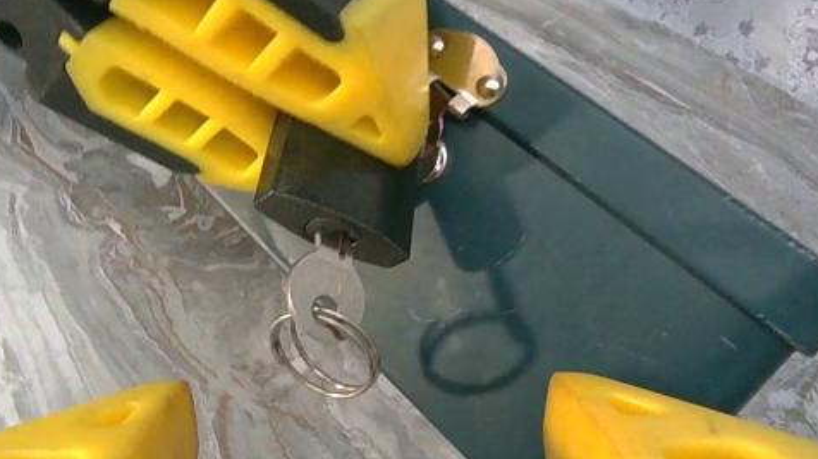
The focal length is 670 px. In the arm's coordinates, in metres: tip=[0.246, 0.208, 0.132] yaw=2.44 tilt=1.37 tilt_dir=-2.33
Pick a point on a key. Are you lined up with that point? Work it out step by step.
Key: pixel (325, 291)
Spot straight below the gripper: below the picture
Gap right in the picture ≈ -0.008 m
Gap up in the picture ≈ 0.018 m
Picture right, in the arm's axes = (cos(yaw), sin(yaw)) = (cos(2.44), sin(2.44)) = (-0.764, 0.645)
Picture up, in the arm's axes = (-sin(yaw), cos(yaw)) = (-0.645, -0.764)
Move = gap right × picture right + gap up × picture up = -0.008 × (-0.764, 0.645) + 0.018 × (-0.645, -0.764) = (-0.005, -0.019) m
New position = tip + move = (0.246, 0.208) + (-0.005, -0.019) = (0.241, 0.189) m
Distance to move = √((-0.005)² + (-0.019)²) = 0.01965 m
Lined up (within 0.02 m)? 0.01965 < 0.02, so yes
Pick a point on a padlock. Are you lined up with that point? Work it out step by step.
Padlock: pixel (337, 195)
Spot straight below the gripper: below the picture
Gap right in the picture ≈ -0.010 m
Gap up in the picture ≈ 0.023 m
Picture right, in the arm's axes = (cos(yaw), sin(yaw)) = (cos(2.44), sin(2.44)) = (-0.764, 0.645)
Picture up, in the arm's axes = (-sin(yaw), cos(yaw)) = (-0.645, -0.764)
Move = gap right × picture right + gap up × picture up = -0.010 × (-0.764, 0.645) + 0.023 × (-0.645, -0.764) = (-0.007, -0.024) m
New position = tip + move = (0.246, 0.208) + (-0.007, -0.024) = (0.239, 0.184) m
Distance to move = √((-0.007)² + (-0.024)²) = 0.025 m
Lined up (within 0.02 m)? 0.025 ≥ 0.02, so no
